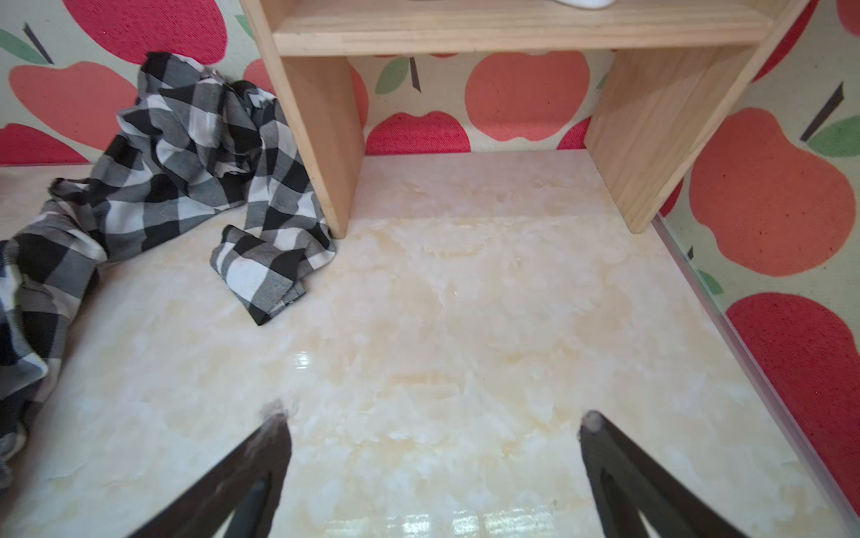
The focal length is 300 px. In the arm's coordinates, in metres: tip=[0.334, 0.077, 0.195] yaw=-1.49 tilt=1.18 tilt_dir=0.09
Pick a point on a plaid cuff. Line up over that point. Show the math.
Plaid cuff: at (255, 267)
Going straight down, the gripper lands at: (434, 502)
Error right in the image ~ -0.196 m
Error up in the image ~ 0.190 m
Image right, in the arm's axes = (cos(yaw), sin(yaw)) = (cos(-1.49), sin(-1.49)) = (0.081, -0.997)
Image up, in the arm's axes = (-sin(yaw), cos(yaw)) = (0.997, 0.081)
Move = error right * image right + error up * image up = -0.196 * (0.081, -0.997) + 0.190 * (0.997, 0.081) = (0.174, 0.211) m
New position = tip + move = (0.334, 0.077) + (0.174, 0.211) = (0.508, 0.288) m
Length of the move = sqrt(0.174**2 + 0.211**2) = 0.273 m
Lined up to begin with (within 0.02 m)? 0.273 >= 0.02, so no
